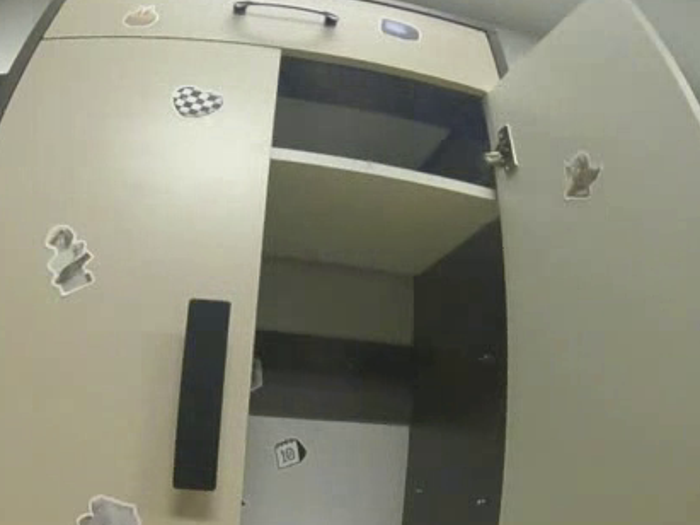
Tell me whether the point at (x=215, y=51) is closer to the camera than the black vertical handle near (x=201, y=394).
Answer: no
ok so the point at (x=406, y=173) and the point at (x=585, y=496), which one is further away from the camera in this shot
Answer in a sentence.
Answer: Measured from the camera, the farther of the point at (x=406, y=173) and the point at (x=585, y=496) is the point at (x=406, y=173).
Which has the lower depth value, the point at (x=389, y=522) or the point at (x=591, y=341)? Answer in a sentence.
Answer: Of the point at (x=389, y=522) and the point at (x=591, y=341), the one in front from the camera's view is the point at (x=591, y=341).
Range to the point at (x=549, y=353)? Round it. Answer in a sentence.
Answer: The point at (x=549, y=353) sits 0.41 m from the camera.
What's the length of the vector from the point at (x=215, y=51) to the black vertical handle near (x=201, y=394)? Round it. Answer in a sentence.
Answer: The Euclidean distance from the point at (x=215, y=51) to the black vertical handle near (x=201, y=394) measures 0.38 m.
